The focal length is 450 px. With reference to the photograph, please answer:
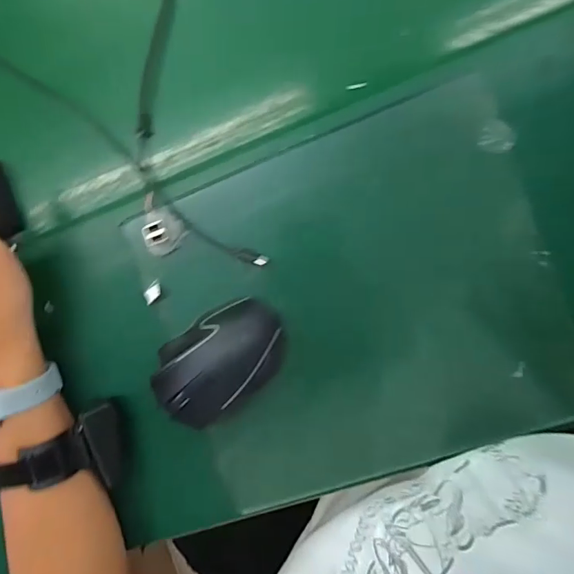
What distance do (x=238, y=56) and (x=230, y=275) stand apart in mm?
278

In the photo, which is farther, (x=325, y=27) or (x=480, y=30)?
(x=325, y=27)

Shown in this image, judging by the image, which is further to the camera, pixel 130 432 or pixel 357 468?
pixel 357 468

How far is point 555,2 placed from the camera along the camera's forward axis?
0.397 m

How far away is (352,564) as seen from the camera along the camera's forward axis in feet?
1.250

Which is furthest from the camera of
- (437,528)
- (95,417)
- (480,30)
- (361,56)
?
(361,56)

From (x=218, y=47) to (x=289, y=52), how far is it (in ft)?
0.257

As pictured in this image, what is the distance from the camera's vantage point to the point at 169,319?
377mm

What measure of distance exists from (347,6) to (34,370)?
0.463 m

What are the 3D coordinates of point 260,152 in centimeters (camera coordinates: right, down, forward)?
(-2.5, -11.3, 37.7)

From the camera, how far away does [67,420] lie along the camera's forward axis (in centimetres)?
36.4

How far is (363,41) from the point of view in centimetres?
48.3

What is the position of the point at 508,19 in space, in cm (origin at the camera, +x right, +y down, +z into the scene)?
(18.6, -23.1, 42.2)

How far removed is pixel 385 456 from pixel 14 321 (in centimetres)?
39.6

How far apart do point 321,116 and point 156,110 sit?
0.720 ft

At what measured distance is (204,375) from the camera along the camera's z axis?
0.342m

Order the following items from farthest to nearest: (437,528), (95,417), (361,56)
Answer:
1. (361,56)
2. (95,417)
3. (437,528)

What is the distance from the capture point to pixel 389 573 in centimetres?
34.3

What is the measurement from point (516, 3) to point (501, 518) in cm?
40.2

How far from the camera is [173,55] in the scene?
483mm

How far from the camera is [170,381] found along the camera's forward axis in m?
0.349

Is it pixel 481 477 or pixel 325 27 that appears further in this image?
pixel 325 27

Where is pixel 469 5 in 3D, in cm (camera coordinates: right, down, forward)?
(15.9, -25.4, 43.5)
